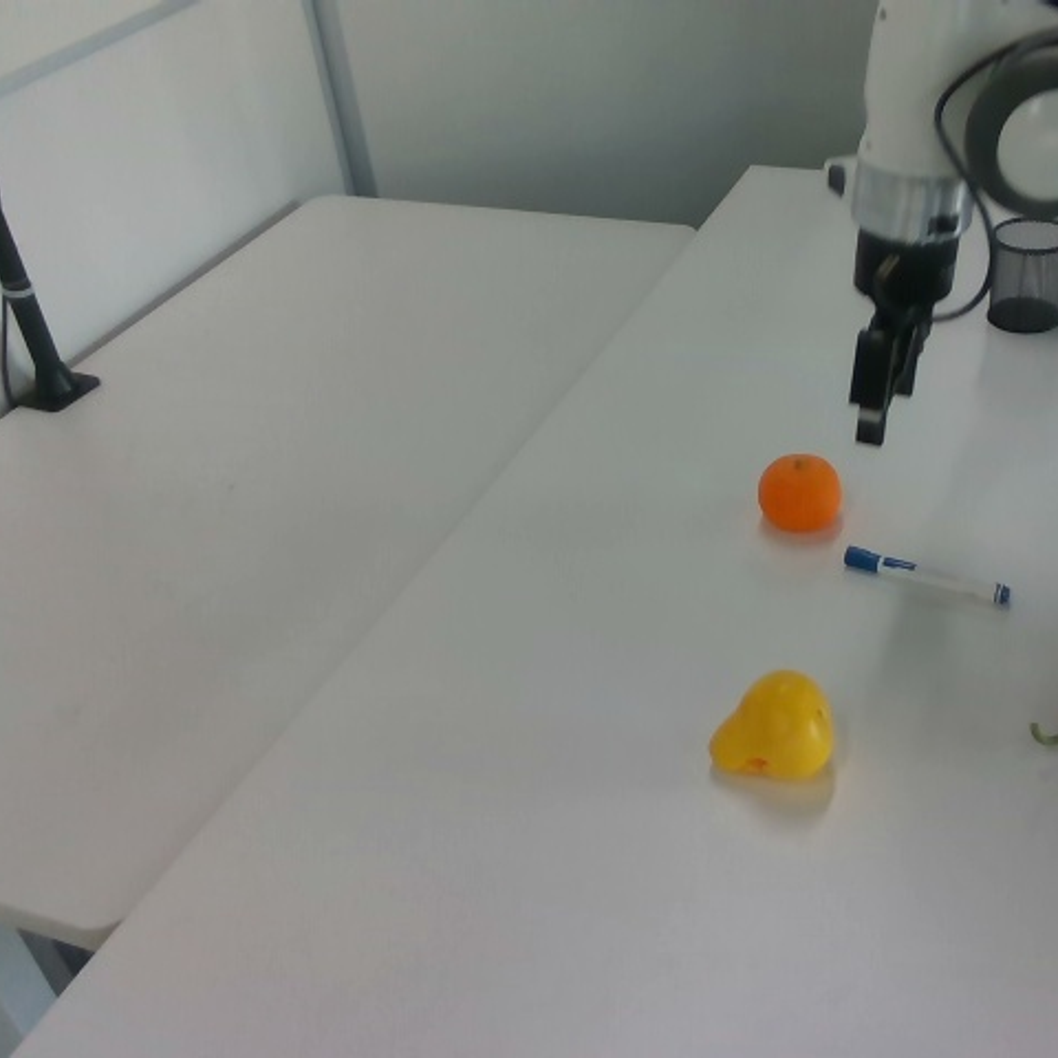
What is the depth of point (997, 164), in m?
0.825
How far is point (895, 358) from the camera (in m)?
1.019
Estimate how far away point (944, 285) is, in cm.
98.7
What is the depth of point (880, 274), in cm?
97.9
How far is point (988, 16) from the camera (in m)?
0.874
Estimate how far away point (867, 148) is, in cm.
94.1
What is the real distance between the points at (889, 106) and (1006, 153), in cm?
12.2
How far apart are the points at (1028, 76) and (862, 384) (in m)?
0.276
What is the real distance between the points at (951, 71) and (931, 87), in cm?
1.6
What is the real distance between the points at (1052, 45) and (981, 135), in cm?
7.3
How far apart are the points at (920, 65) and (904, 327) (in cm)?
19.8
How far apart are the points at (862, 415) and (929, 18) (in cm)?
28.9
